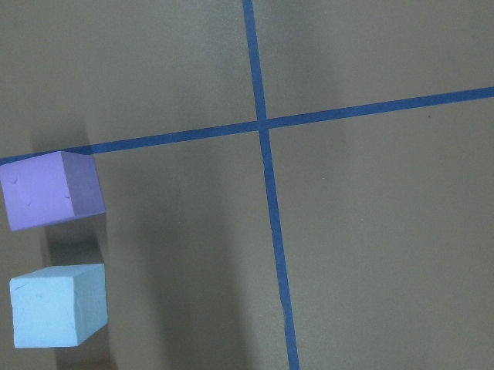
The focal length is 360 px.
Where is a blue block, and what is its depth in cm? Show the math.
Pixel: (59, 301)
Endpoints: (56, 266), (61, 346)
Span in pixels = √((61 - 56)² + (346 - 266)²) = 80 px
Real span ≈ 7.6 cm
Depth = focal length · real span / span in pixels = 360 · 7.6 / 80 = 34.2 cm
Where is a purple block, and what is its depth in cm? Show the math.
Pixel: (52, 188)
Endpoints: (43, 155), (58, 222)
Span in pixels = √((58 - 43)² + (222 - 155)²) = 69 px
Real span ≈ 6.1 cm
Depth = focal length · real span / span in pixels = 360 · 6.1 / 69 = 31.8 cm
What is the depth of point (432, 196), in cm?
35.5
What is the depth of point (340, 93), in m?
0.361
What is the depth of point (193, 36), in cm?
37.0
